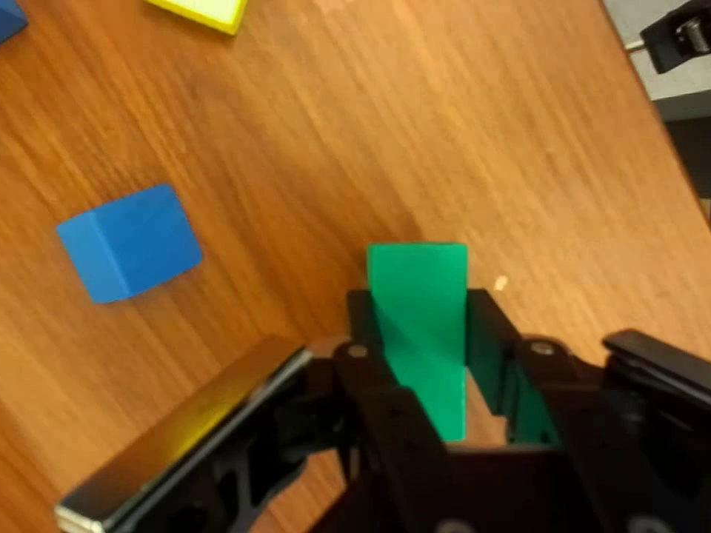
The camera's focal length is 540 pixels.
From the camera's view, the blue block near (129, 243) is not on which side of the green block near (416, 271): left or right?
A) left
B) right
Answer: B
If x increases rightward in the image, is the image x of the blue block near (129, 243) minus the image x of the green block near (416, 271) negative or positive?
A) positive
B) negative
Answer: B
